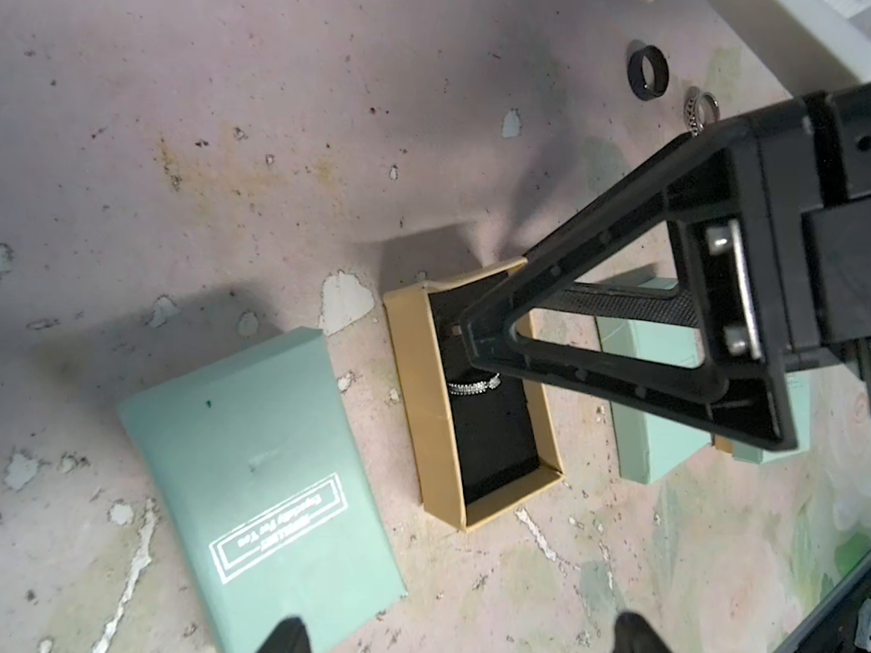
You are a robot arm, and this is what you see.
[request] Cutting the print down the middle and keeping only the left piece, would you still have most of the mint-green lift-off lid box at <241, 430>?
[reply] Yes.
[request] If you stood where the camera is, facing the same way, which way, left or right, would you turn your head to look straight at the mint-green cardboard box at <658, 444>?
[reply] Right.
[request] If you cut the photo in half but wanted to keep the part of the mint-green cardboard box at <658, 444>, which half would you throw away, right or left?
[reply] Left.
